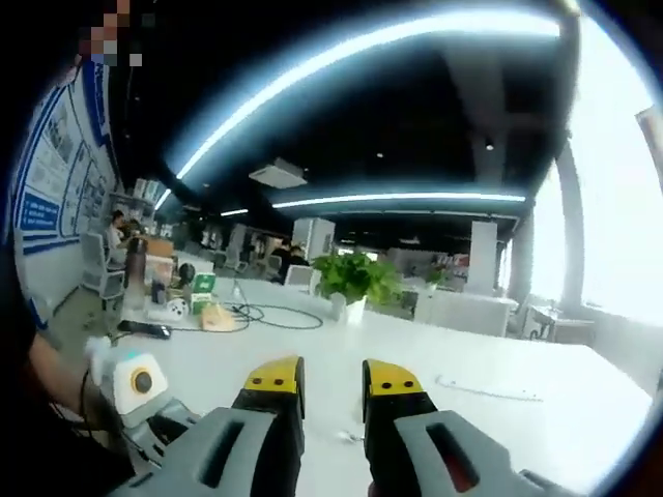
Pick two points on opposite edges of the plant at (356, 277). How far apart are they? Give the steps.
Real size ≈ 19.2 cm
Endpoints: (355, 253), (357, 300)
Size in pixels = sqrt((357 - 355)^2 + (300 - 253)^2) = 47 px
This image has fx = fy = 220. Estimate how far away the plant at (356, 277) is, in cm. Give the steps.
Depth = focal length * real size / size in pixels = 220 * 19.2 / 47 = 89.9 cm
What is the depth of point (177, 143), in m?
2.596
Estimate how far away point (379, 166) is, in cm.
317.4
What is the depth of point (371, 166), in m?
3.204
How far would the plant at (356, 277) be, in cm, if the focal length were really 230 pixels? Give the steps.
Depth = focal length * real size / size in pixels = 230 * 19.2 / 47 = 94.0 cm
